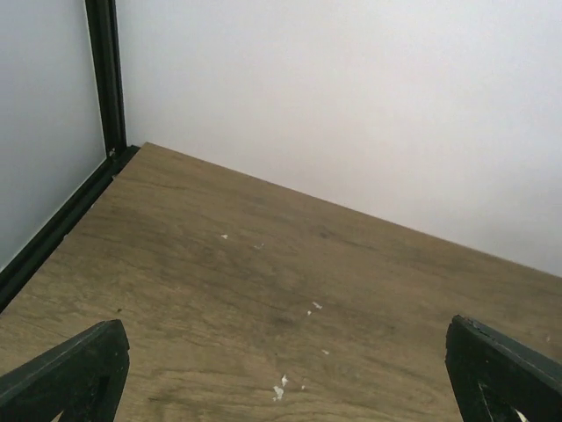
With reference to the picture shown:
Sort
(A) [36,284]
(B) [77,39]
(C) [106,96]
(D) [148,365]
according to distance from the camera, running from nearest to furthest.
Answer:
(D) [148,365]
(A) [36,284]
(B) [77,39]
(C) [106,96]

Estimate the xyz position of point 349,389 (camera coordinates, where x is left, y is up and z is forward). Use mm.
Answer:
(-87, -232, 453)

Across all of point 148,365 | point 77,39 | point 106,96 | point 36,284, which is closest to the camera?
point 148,365

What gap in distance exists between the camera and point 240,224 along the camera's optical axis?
0.594 meters

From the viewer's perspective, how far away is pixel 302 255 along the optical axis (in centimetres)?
58.4

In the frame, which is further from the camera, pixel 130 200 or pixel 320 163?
pixel 320 163

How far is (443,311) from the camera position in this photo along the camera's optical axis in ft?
1.905

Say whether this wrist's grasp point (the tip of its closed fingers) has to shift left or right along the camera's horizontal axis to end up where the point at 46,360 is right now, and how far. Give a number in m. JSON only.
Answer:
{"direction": "left", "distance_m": 0.049}

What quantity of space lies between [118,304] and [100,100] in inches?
14.22

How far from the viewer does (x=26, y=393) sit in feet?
0.197

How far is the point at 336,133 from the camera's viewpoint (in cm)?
58.6

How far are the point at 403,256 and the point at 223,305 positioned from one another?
0.350m

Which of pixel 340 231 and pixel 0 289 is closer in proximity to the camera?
pixel 0 289

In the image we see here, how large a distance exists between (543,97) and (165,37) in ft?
1.849

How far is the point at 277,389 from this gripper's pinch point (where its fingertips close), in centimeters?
38.3

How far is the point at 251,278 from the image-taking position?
0.528 meters

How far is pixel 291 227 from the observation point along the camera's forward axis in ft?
2.039

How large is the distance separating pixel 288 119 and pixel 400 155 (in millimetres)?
203

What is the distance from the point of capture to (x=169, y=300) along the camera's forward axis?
0.471m

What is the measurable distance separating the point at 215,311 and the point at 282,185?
0.982ft

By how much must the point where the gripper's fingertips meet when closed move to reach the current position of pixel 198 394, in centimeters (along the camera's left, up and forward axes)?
(10.3, -17.8, 30.8)

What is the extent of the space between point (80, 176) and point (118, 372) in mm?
619

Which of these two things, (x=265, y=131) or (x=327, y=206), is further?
(x=327, y=206)

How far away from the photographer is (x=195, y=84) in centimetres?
57.1

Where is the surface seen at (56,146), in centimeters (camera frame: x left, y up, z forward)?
(34.9, 10.4, 52.1)

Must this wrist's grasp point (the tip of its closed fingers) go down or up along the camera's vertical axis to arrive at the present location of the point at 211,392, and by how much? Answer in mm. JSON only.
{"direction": "down", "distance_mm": 179}

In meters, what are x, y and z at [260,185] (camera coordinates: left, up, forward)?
(0.047, 0.055, 0.674)
